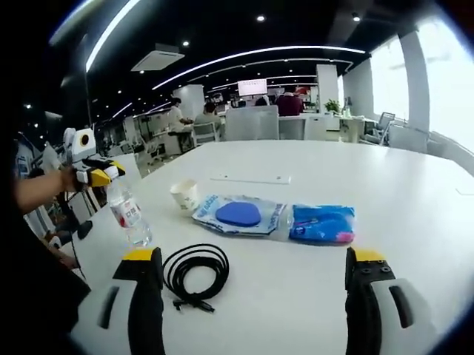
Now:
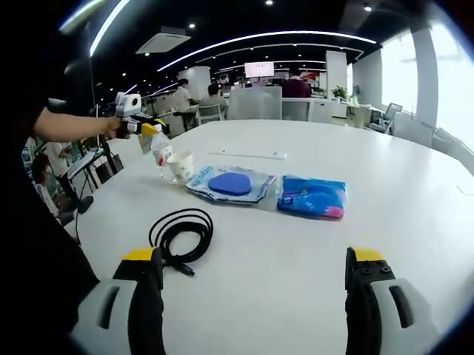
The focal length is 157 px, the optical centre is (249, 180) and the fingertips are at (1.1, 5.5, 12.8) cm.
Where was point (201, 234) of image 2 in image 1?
[216, 270]
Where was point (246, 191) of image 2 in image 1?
[256, 222]
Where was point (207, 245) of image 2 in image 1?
[224, 281]
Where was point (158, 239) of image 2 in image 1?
[170, 274]
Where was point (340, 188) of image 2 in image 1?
[349, 213]
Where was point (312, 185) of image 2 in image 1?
[322, 213]
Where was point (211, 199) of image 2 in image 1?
[221, 231]
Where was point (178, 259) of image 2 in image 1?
[195, 296]
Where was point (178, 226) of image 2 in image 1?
[190, 261]
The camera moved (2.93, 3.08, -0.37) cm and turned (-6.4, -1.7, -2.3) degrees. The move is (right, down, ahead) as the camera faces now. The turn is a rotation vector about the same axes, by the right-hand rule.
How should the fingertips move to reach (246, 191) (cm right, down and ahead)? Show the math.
Match in image 1: (256, 222)
Lens distortion: small
Corrected for the turn = (256, 222) rotated by (6.4, 1.7, 2.3) degrees = (259, 204)
Disparity in x = 259 - 246 = 13 px
Pixels from centre = 259 - 249 = 10 px
Depth = (focal length × move right - pixels from centre × move ahead) / disparity = (157 × 2.93 - 10 × (-0.37)) / 13 = (460.01 - (-3.7)) / 13 = 463.71 / 13 = 35.7 cm
Right of the camera = (x - centre x) × depth / focal length = (246 - 249) × 35.7 / 157 = -0.7 cm
Down from the camera = (y - centre y) × depth / focal length = (191 - 180) × 35.7 / 157 = 2.5 cm
From the fingertips = (right, down, depth) - fingertips = (-0.7, 2.5, 35.7) - (1.1, 5.5, 12.8) = (-1.8, -3.0, 22.9) cm
Between the fingers? no
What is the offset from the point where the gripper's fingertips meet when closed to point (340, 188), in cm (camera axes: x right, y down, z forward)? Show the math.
Match in image 1: (349, 213)
Lens distortion: too large to triangulate
Depth ≈ 27.0 cm
Right of the camera ≈ 17.8 cm
Down from the camera ≈ 1.5 cm
From the fingertips = (right, down, depth) - fingertips = (17.8, 1.5, 27.0) - (1.1, 5.5, 12.8) = (16.7, -4.0, 14.2) cm
Between the fingers? no
